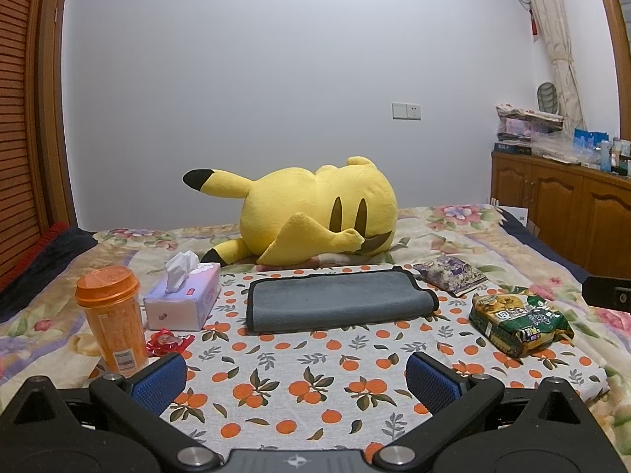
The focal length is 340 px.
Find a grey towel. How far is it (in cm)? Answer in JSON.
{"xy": [319, 301], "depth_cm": 56.5}
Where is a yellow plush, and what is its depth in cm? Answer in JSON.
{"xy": [299, 214], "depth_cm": 69.6}
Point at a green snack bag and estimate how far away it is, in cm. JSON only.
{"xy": [521, 323], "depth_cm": 40.6}
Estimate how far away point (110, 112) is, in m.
1.57
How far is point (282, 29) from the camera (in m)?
1.50
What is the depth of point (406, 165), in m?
1.83
